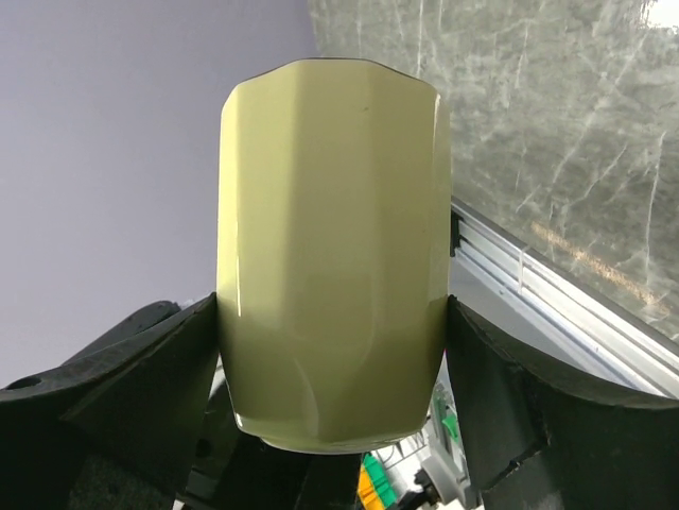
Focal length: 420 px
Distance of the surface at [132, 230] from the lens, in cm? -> Approx. 73.8cm
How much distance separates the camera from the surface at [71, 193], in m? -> Approx. 0.667m
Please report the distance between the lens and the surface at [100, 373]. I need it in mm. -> Approx. 79mm
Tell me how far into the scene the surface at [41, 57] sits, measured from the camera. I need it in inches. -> Approx. 22.3in
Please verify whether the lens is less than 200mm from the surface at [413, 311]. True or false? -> True
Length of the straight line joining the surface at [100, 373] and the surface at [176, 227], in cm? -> Approx. 74.7cm
